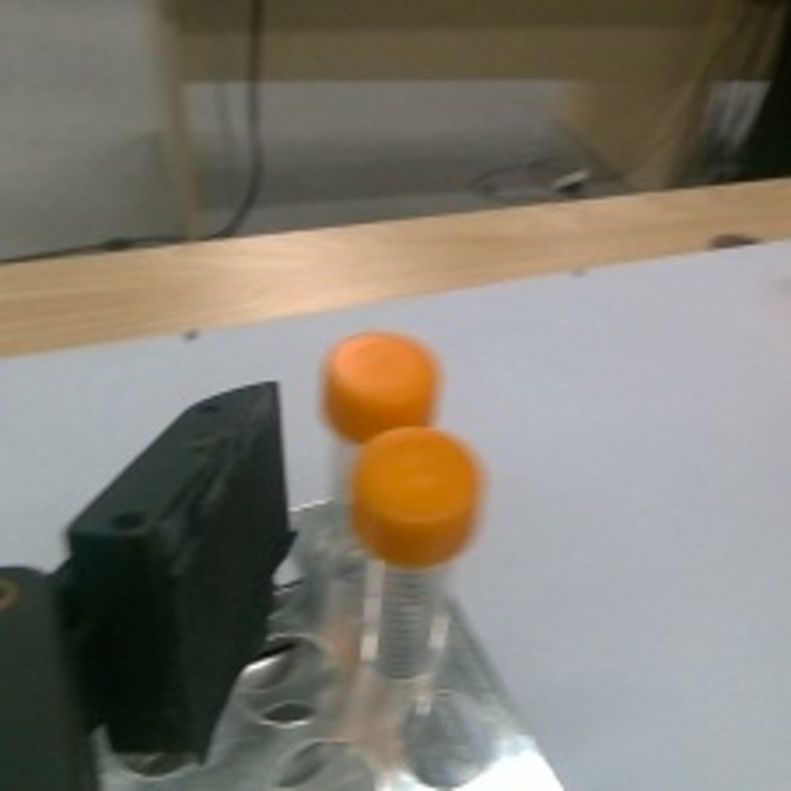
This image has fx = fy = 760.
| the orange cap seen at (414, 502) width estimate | 1.9cm |
